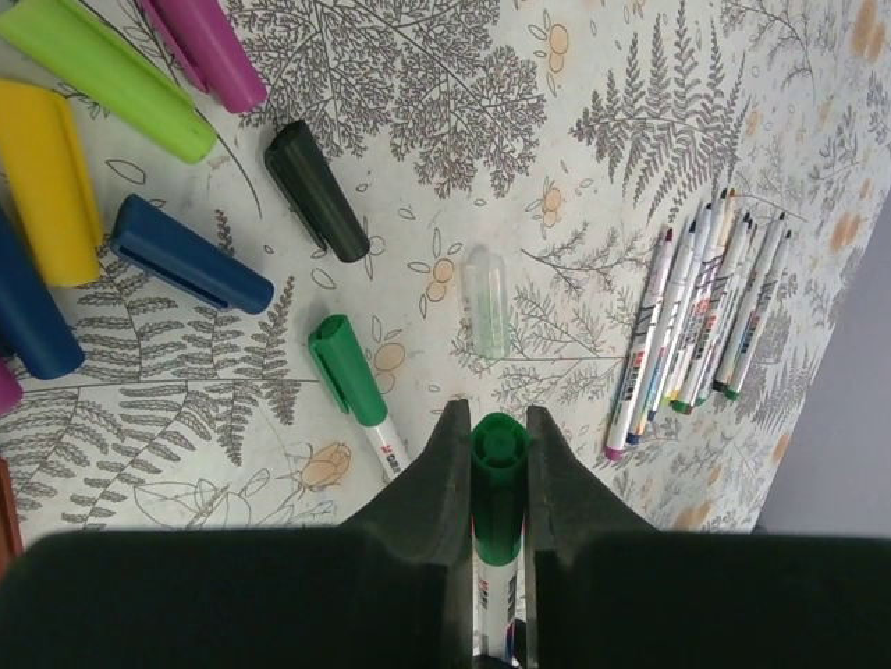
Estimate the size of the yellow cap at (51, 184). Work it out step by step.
Physical size ≈ 4.0 cm
Edge pixels: (17, 82), (85, 283)
Size in the image = √((85 − 17)² + (283 − 82)²) = 212 px
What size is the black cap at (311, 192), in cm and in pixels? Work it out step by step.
Physical size ≈ 4.0 cm
Edge pixels: (279, 132), (349, 261)
Size in the image = √((349 − 279)² + (261 − 132)²) = 147 px
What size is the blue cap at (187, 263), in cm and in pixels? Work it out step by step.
Physical size ≈ 4.0 cm
Edge pixels: (117, 219), (262, 310)
Size in the image = √((262 − 117)² + (310 − 219)²) = 171 px
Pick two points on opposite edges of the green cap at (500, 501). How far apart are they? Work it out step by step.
Physical size ≈ 3.2 cm
Edge pixels: (500, 413), (500, 565)
Size in the image = 565 − 413 = 152 px
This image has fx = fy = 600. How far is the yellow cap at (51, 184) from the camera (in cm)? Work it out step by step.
Distance from the camera = focal length × physical size / size in the image = 600 × 4.0 / 212 = 11.3 cm
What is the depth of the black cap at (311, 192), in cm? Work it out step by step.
Distance from the camera = focal length × physical size / size in the image = 600 × 4.0 / 147 = 16.3 cm
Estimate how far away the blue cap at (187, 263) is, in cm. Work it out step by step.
Distance from the camera = focal length × physical size / size in the image = 600 × 4.0 / 171 = 14.0 cm
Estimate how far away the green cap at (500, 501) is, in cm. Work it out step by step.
Distance from the camera = focal length × physical size / size in the image = 600 × 3.2 / 152 = 12.6 cm
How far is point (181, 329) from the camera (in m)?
0.159
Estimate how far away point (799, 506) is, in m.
0.717
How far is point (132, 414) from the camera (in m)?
0.157
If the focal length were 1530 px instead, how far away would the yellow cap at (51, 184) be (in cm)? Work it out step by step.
Distance from the camera = focal length × physical size / size in the image = 1530 × 4.0 / 212 = 28.9 cm
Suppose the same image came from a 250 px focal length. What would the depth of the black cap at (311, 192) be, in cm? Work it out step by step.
Distance from the camera = focal length × physical size / size in the image = 250 × 4.0 / 147 = 6.8 cm
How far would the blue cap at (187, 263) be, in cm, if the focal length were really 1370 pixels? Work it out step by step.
Distance from the camera = focal length × physical size / size in the image = 1370 × 4.0 / 171 = 32.0 cm
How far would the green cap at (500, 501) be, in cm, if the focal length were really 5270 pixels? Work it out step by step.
Distance from the camera = focal length × physical size / size in the image = 5270 × 3.2 / 152 = 110.9 cm
